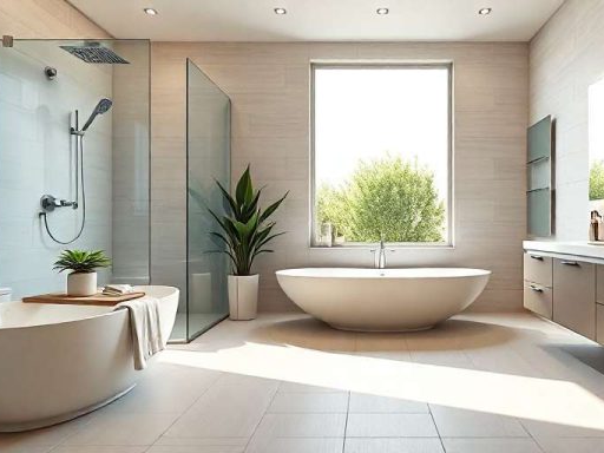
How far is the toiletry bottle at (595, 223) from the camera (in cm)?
387.9
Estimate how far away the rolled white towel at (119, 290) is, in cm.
332.3
